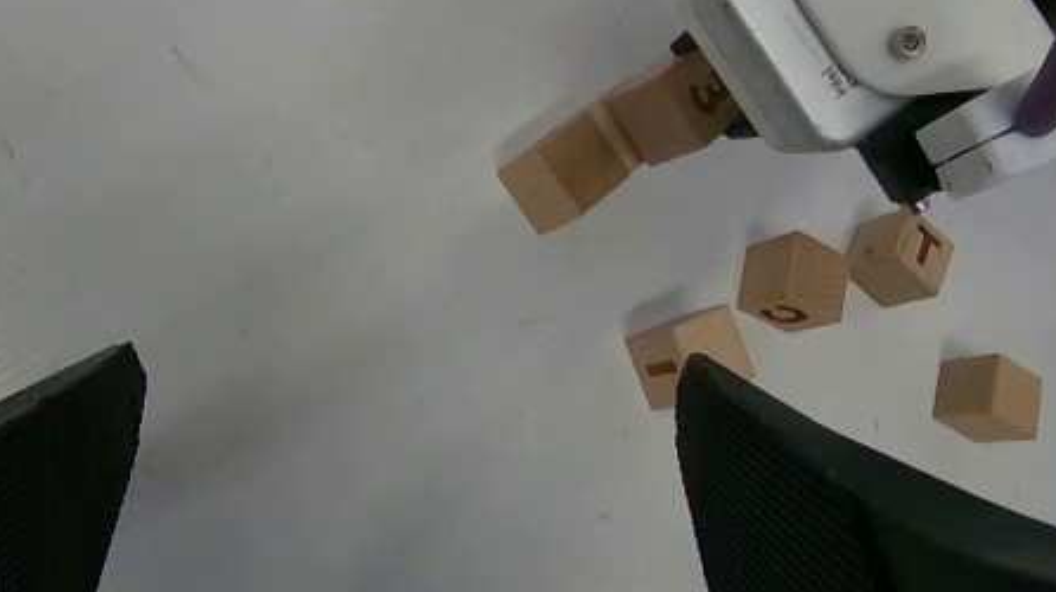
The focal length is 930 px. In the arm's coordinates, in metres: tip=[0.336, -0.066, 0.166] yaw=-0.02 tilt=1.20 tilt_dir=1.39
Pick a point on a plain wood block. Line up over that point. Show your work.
Plain wood block: pixel (661, 349)
Where the gripper would land: (225, 443)
Error right in the image ≈ 0.154 m
Error up in the image ≈ 0.040 m
Image right, in the arm's axes = (cos(yaw), sin(yaw)) = (cos(-0.02), sin(-0.02)) = (1.000, -0.020)
Image up, in the arm's axes = (-sin(yaw), cos(yaw)) = (0.020, 1.000)
Move = error right × image right + error up × image up = 0.154 × (1.000, -0.020) + 0.040 × (0.020, 1.000) = (0.155, 0.037) m
Target = tip + move = (0.336, -0.066) + (0.155, 0.037) = (0.491, -0.029) m
Length of the move = √(0.155² + 0.037²) = 0.159 m
Lined up already (within 0.02 m)? 0.159 ≥ 0.02, so no
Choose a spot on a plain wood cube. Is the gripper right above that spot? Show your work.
Plain wood cube: pixel (898, 254)
Where the gripper would land: (225, 443)
Error right in the image ≈ 0.274 m
Error up in the image ≈ 0.090 m
Image right, in the arm's axes = (cos(yaw), sin(yaw)) = (cos(-0.02), sin(-0.02)) = (1.000, -0.020)
Image up, in the arm's axes = (-sin(yaw), cos(yaw)) = (0.020, 1.000)
Move = error right × image right + error up × image up = 0.274 × (1.000, -0.020) + 0.090 × (0.020, 1.000) = (0.276, 0.085) m
Target = tip + move = (0.336, -0.066) + (0.276, 0.085) = (0.612, 0.019) m
Length of the move = √(0.276² + 0.085²) = 0.289 m
Lined up (within 0.02 m)? 0.289 ≥ 0.02, so no
